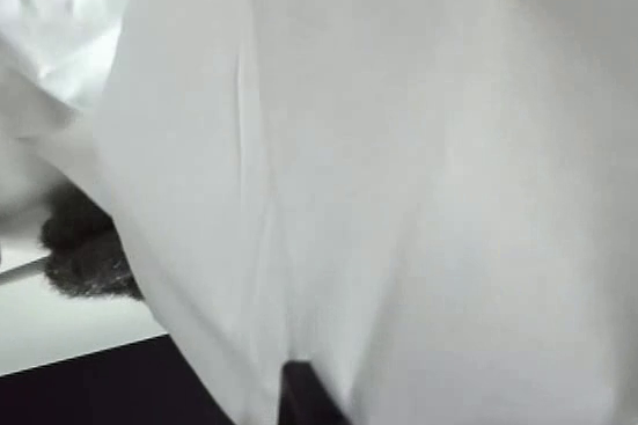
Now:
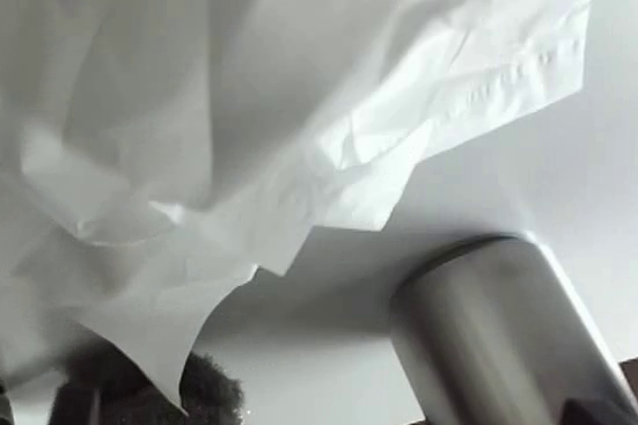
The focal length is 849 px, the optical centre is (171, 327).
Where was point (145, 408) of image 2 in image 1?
[116, 242]
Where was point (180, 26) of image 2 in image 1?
out of view
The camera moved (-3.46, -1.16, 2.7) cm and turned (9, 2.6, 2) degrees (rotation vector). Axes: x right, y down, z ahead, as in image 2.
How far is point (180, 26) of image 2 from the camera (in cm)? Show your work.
Match in image 1: out of view, so can't triangulate
Estimated depth ≈ 23.0 cm
